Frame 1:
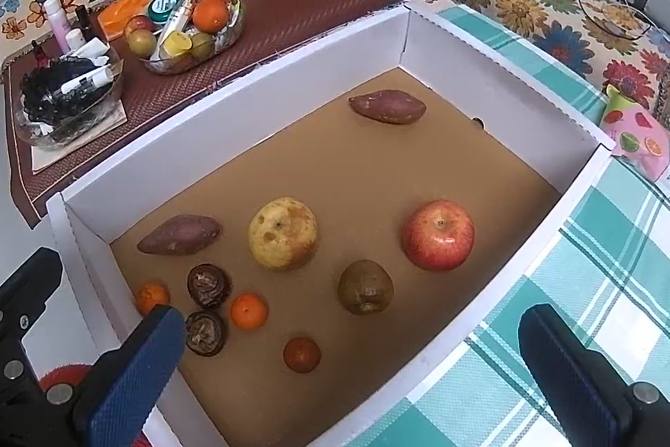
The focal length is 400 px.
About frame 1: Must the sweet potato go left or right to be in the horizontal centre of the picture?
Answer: right
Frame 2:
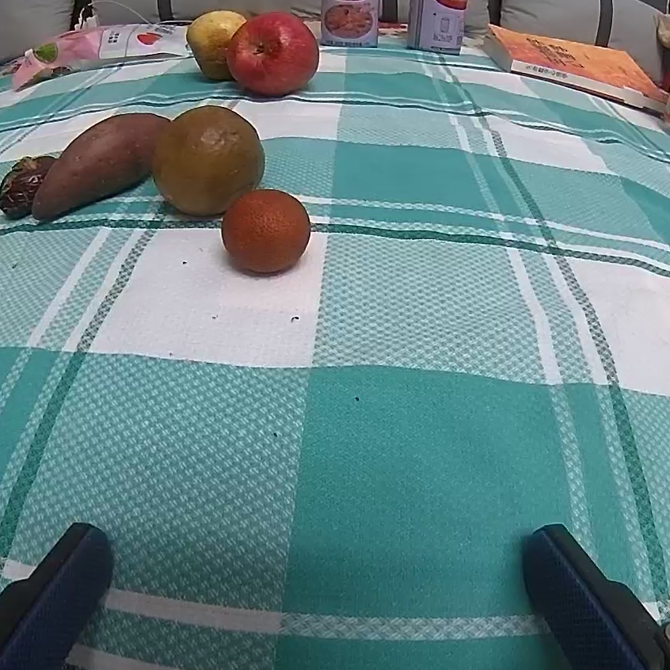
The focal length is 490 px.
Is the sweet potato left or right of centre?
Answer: left
